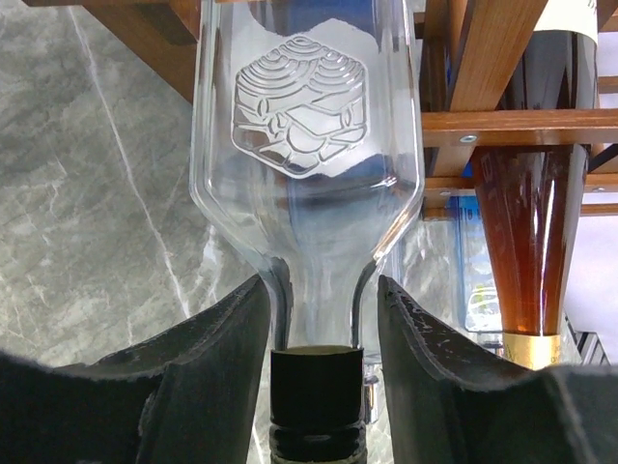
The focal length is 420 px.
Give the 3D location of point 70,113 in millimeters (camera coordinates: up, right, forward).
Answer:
(63, -127, 233)

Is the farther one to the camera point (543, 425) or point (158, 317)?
point (158, 317)

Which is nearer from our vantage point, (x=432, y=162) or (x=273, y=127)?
(x=273, y=127)

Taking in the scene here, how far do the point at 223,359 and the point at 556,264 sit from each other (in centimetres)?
19.2

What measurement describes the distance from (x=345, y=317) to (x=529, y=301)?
0.143m

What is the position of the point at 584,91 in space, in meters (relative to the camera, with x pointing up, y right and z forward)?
(0.075, 0.147, 0.209)

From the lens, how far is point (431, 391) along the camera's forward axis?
0.064 metres

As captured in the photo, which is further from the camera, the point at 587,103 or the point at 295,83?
the point at 587,103

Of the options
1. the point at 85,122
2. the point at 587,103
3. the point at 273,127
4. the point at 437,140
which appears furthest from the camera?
the point at 85,122

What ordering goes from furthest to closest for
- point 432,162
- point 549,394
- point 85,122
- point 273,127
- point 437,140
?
point 432,162
point 85,122
point 437,140
point 273,127
point 549,394

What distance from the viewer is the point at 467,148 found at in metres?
0.215

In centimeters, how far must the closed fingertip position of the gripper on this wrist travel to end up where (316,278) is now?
3.0

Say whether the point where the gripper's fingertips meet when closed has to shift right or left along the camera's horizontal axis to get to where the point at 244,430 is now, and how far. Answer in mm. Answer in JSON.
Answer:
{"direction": "left", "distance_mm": 23}

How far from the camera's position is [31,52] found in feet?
0.739

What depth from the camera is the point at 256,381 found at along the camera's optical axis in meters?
0.126

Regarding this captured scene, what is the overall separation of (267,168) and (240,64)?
0.095 ft

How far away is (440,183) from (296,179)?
0.186 meters

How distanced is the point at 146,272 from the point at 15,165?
81 millimetres

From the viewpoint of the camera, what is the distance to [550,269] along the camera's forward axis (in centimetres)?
21.1

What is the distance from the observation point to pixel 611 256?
52.2 centimetres

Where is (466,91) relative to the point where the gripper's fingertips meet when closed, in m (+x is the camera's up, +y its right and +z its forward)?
(0.072, 0.055, 0.006)

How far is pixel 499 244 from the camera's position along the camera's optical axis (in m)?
0.226

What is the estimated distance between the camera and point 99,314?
22.9cm

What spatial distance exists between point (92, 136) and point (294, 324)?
181mm

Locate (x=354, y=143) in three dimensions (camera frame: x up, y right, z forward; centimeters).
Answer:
(2.4, 1.3, 11.2)

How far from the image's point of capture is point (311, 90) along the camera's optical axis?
0.112 m

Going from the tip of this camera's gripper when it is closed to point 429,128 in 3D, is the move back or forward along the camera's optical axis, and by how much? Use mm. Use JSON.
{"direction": "forward", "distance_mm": 24}
